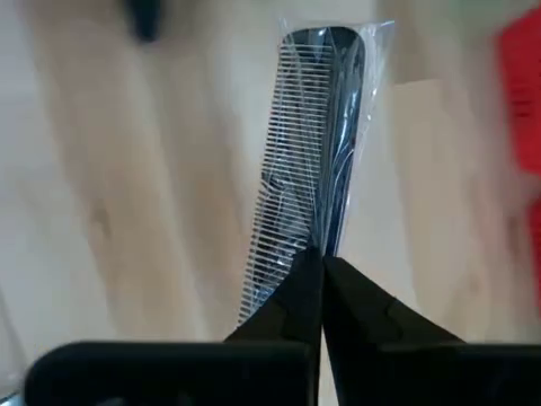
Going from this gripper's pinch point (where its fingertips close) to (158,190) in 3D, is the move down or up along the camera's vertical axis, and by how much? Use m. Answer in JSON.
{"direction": "up", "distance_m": 0.026}

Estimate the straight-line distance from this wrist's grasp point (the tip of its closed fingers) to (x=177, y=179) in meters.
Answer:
0.110

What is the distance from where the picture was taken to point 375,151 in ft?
0.705

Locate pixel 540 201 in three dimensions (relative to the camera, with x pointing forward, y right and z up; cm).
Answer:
(24.0, 18.4, 0.1)

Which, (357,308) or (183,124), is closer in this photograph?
(357,308)

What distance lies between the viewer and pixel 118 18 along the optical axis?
0.178 metres

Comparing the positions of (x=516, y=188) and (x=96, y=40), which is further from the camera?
(x=516, y=188)

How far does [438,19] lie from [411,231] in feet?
0.420

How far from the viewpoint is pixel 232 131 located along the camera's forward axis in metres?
0.196

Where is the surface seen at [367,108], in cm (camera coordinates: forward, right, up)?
(21.0, 5.7, 5.4)

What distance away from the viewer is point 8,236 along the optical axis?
18.0 centimetres

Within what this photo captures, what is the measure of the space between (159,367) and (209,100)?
0.562 ft

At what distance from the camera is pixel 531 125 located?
212mm

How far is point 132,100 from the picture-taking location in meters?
0.184

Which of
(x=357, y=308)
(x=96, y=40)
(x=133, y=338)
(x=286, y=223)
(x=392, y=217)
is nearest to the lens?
(x=357, y=308)

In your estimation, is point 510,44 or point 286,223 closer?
point 286,223

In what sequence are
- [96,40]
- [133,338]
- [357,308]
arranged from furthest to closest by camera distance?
1. [133,338]
2. [96,40]
3. [357,308]

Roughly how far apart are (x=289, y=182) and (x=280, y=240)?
0.016 m

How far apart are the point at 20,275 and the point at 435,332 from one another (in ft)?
0.635

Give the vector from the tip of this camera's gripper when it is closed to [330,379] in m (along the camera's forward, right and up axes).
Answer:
(0.119, 0.023, -0.091)

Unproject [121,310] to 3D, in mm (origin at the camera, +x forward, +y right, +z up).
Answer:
(195, -78, -57)

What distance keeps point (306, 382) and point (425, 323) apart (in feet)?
0.123

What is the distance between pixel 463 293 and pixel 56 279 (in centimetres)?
24.5

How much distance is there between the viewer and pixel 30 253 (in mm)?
183

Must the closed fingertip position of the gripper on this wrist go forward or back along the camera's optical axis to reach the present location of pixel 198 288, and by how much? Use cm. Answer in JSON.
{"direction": "forward", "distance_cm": 9.4}

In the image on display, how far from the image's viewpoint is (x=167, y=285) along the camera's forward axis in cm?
19.9

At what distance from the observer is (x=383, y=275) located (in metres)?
0.226
